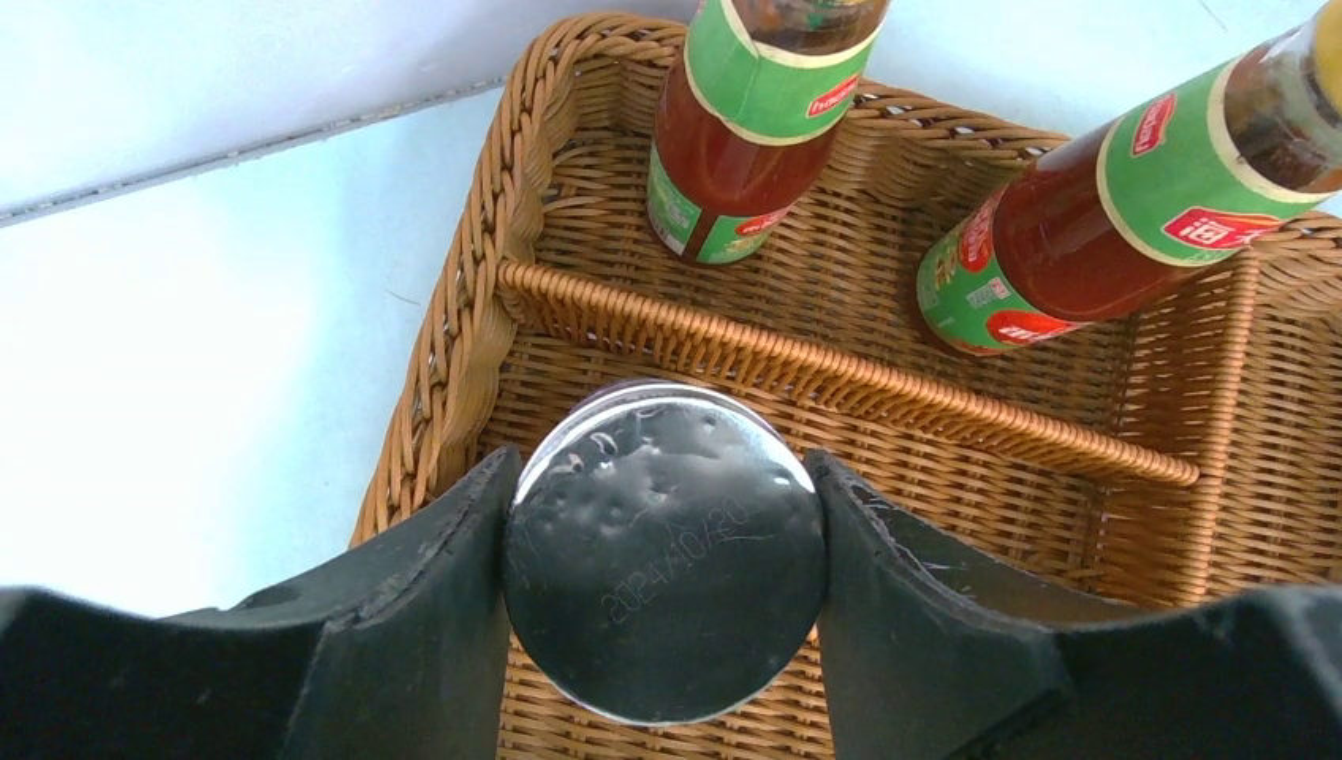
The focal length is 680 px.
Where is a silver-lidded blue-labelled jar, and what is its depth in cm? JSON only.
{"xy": [663, 537], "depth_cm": 11.3}
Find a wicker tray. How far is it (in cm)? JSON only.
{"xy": [1121, 455], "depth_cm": 23.3}
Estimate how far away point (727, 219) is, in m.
0.208
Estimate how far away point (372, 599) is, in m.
0.072
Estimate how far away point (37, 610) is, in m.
0.036
